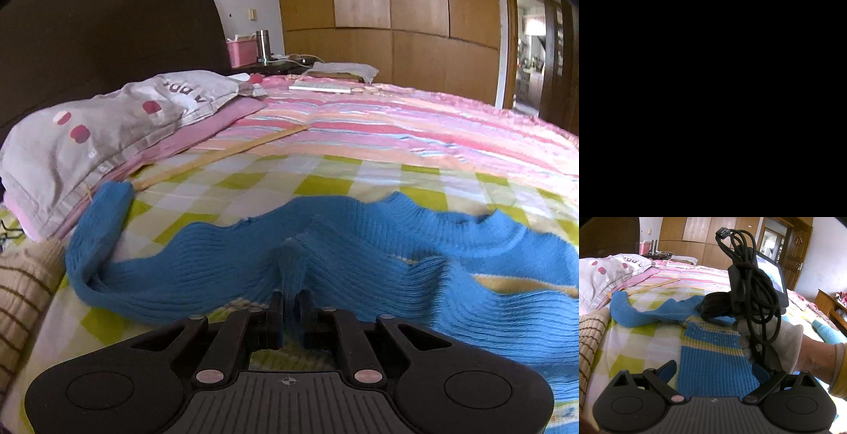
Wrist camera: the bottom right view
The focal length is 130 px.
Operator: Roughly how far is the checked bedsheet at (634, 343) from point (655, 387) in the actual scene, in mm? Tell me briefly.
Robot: A straight line from the checked bedsheet at (634, 343) to point (655, 387) would be 184 millimeters long.
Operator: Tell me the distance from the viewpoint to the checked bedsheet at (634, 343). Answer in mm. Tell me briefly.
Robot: Measured from the camera, the checked bedsheet at (634, 343) is 208 millimeters away.
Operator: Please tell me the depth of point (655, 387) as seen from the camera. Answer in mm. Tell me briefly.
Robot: In this image, the depth of point (655, 387) is roughly 67 millimeters.
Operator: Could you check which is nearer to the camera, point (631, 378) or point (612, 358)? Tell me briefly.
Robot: Out of point (631, 378) and point (612, 358), closest to the camera is point (631, 378).
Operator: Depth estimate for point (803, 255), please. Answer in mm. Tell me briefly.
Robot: Seen from the camera, point (803, 255) lies at a depth of 1707 millimeters.
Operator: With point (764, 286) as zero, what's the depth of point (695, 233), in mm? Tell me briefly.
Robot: Relative to the camera, point (695, 233) is deeper than point (764, 286) by 1480 millimeters.
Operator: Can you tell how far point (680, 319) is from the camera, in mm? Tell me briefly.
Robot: The distance between the lens and point (680, 319) is 267 millimeters.
